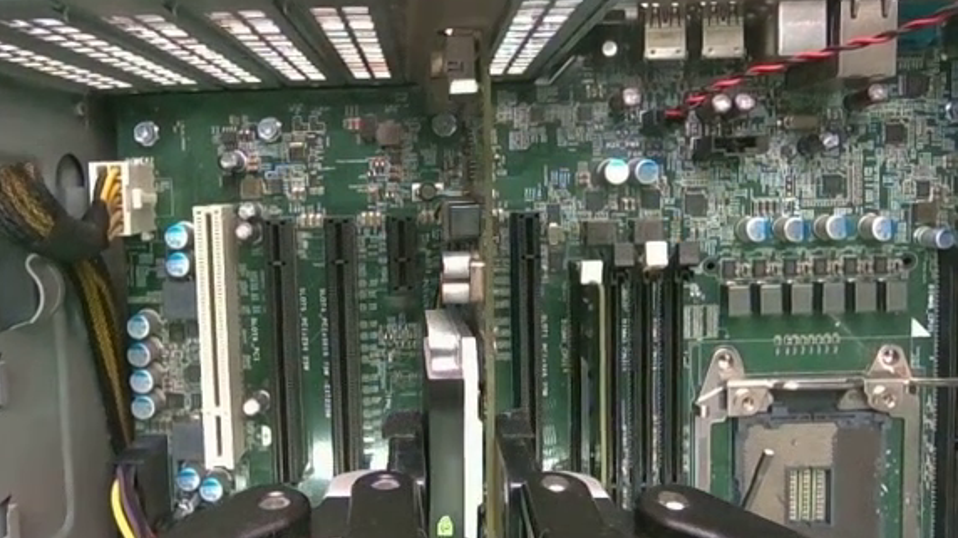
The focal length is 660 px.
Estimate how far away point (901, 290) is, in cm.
21.2
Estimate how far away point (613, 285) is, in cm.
21.3
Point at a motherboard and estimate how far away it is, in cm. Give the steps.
Location: (717, 279)
Edges: (129, 284), (939, 311)
Size in the image = √((939 − 129)² + (311 − 284)²) = 810 px
True size ≈ 27.3 cm
Depth = focal length × true size / size in the image = 660 × 27.3 / 810 = 22.2 cm
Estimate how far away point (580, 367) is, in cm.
22.0
